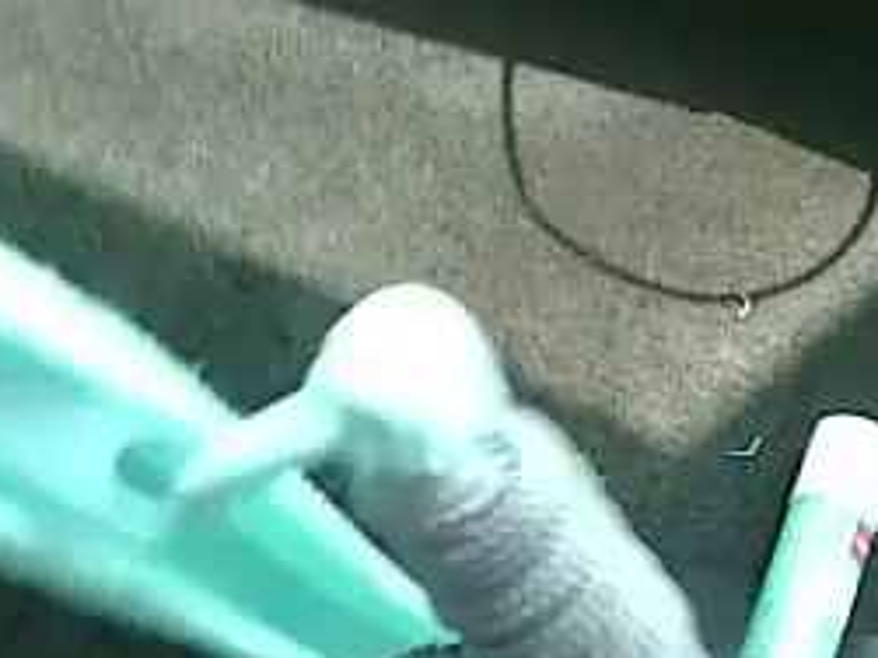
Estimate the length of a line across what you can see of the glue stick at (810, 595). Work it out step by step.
True span ≈ 2.0 cm
Edge pixels: (763, 580), (850, 608)
Span in the image = sqrt((850 - 763)^2 + (608 - 580)^2) = 91 px
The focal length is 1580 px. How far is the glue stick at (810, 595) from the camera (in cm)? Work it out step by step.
Distance from the camera = focal length * true span / span in the image = 1580 * 2.0 / 91 = 34.7 cm
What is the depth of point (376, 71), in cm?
42.7
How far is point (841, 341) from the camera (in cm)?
40.2
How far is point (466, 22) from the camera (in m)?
0.437
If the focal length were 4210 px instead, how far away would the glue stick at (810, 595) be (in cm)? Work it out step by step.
Distance from the camera = focal length * true span / span in the image = 4210 * 2.0 / 91 = 92.5 cm
